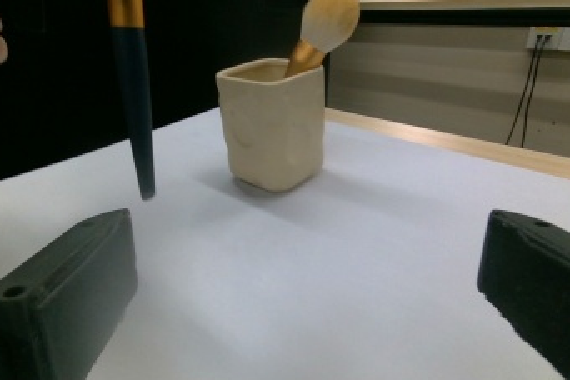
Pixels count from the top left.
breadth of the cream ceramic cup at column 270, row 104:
9.7cm
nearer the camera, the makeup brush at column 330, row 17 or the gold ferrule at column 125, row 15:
the gold ferrule
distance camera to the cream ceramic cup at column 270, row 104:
30.0cm
